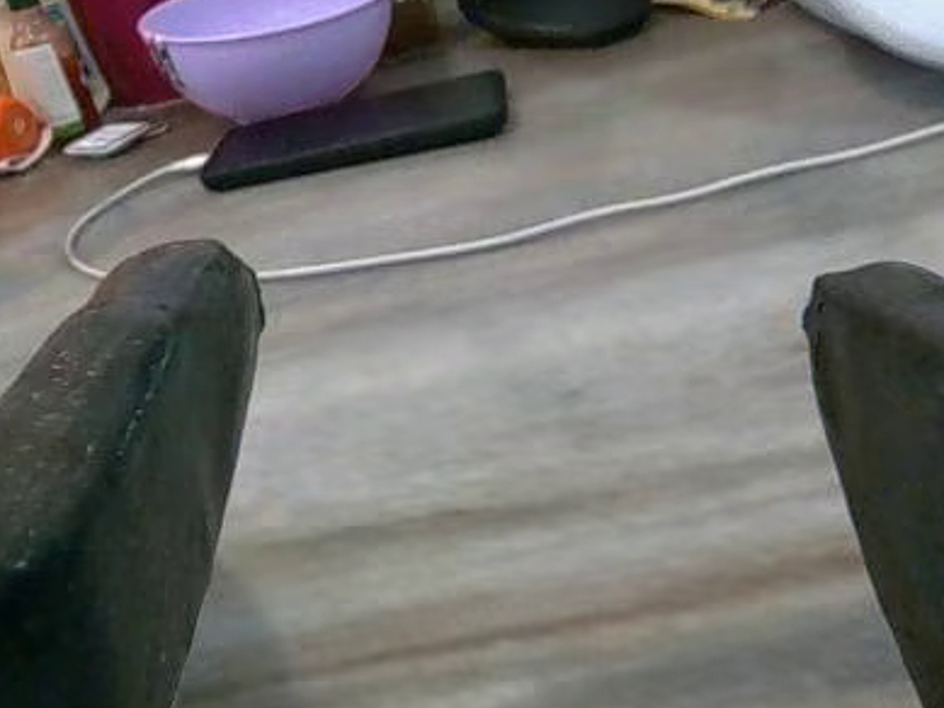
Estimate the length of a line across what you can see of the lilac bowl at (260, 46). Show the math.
True size ≈ 12.0 cm
Edge pixels: (167, 70), (390, 14)
Size in pixels = √((390 − 167)² + (70 − 14)²) = 230 px
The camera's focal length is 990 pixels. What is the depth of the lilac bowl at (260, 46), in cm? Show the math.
Distance = focal length × true size ÷ size in pixels = 990 × 12.0 ÷ 230 = 51.7 cm
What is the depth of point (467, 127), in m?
0.454
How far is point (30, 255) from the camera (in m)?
0.450
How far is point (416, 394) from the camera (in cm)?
28.0
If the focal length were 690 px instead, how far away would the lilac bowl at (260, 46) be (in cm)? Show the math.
Distance = focal length × true size ÷ size in pixels = 690 × 12.0 ÷ 230 = 36.0 cm
